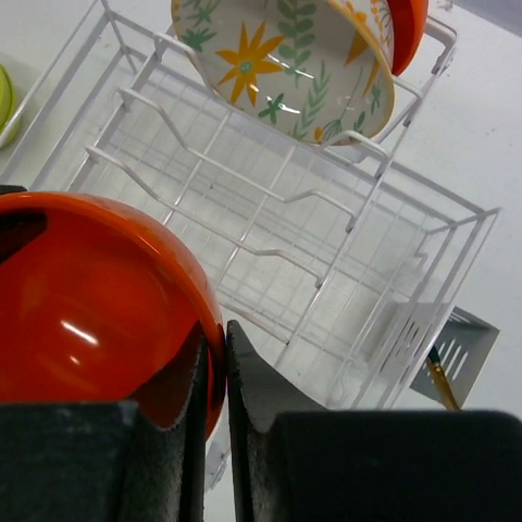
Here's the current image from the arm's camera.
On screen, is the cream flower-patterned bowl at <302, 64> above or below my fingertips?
above
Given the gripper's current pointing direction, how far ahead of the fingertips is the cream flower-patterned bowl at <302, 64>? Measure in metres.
approx. 0.166 metres
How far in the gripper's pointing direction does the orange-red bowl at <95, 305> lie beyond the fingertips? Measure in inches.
approx. 0.8 inches
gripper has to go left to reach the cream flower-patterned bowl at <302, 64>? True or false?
false
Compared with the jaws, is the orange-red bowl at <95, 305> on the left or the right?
left
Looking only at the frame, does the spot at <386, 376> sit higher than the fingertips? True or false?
false
